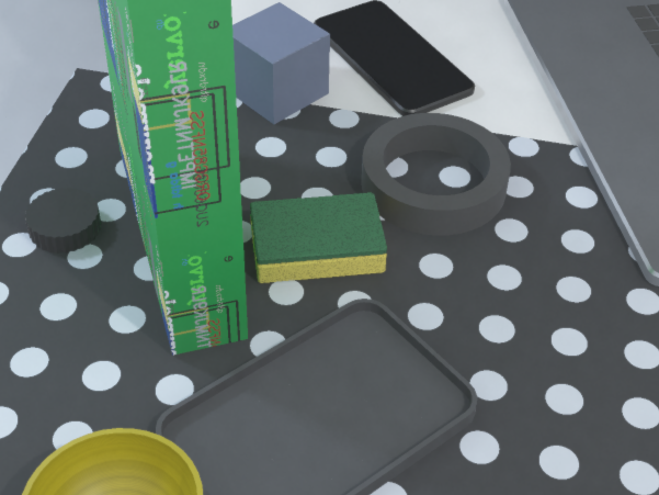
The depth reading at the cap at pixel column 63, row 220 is 74.6 centimetres.
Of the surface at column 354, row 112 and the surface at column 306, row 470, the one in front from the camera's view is the surface at column 306, row 470.
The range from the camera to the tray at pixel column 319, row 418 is 65.1 centimetres.
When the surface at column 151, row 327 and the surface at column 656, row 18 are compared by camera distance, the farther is the surface at column 656, row 18.
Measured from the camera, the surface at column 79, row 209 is 75.4 centimetres away.
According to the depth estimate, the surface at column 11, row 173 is 80.0 centimetres from the camera.
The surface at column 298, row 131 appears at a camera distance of 84.1 centimetres.
